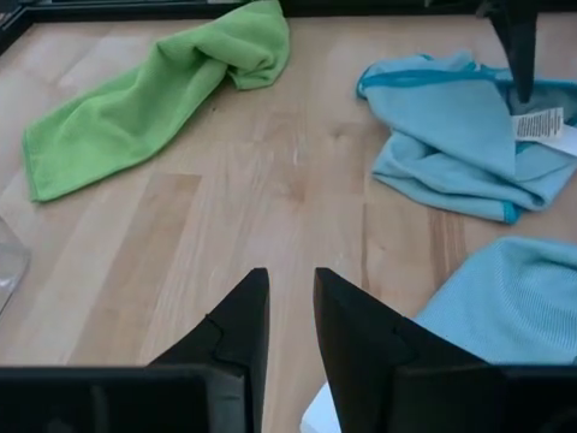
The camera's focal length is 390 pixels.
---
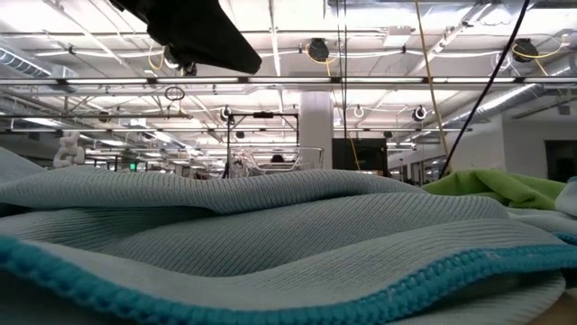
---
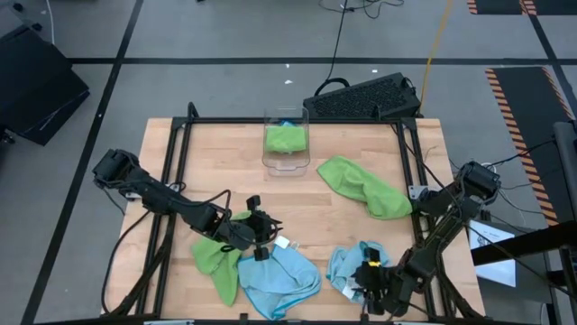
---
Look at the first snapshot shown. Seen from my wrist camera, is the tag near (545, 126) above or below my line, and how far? 22 mm up.
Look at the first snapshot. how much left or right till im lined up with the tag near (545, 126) 208 mm to the right.
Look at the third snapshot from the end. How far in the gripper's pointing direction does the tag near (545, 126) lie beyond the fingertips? 203 mm.
